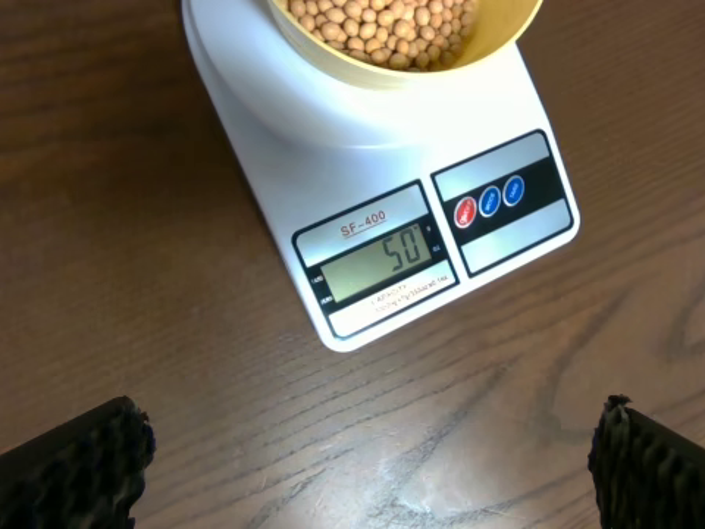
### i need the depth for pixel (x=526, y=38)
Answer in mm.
265 millimeters.

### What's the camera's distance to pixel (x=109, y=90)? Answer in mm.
228 millimeters.

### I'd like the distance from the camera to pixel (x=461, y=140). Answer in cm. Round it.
23 centimeters.

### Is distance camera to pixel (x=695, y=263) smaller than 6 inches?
No.

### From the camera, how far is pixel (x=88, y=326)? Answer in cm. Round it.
22 centimeters.

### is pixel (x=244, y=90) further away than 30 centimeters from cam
No.

